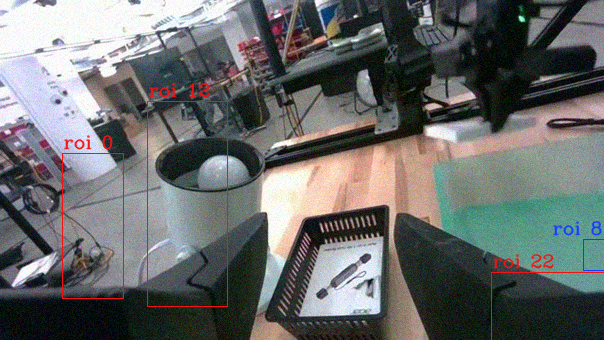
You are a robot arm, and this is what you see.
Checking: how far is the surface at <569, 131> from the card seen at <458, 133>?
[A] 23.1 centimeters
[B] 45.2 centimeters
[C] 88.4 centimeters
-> A
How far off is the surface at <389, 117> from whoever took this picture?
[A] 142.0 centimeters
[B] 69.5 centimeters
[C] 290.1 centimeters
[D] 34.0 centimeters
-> B
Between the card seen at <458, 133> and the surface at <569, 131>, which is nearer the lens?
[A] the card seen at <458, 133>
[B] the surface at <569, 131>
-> A
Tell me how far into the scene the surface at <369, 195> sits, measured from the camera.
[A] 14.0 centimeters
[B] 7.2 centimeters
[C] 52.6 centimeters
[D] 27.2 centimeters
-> C
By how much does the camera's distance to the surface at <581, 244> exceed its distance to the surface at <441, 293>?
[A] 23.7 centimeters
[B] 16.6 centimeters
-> A
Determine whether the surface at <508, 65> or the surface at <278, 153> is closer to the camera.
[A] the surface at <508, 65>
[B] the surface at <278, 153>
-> A
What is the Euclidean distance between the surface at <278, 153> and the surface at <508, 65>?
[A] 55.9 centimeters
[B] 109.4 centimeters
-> A
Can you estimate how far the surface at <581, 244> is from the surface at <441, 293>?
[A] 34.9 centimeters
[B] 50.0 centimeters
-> A
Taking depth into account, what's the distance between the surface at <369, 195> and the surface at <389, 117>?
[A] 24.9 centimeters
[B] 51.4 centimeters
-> A
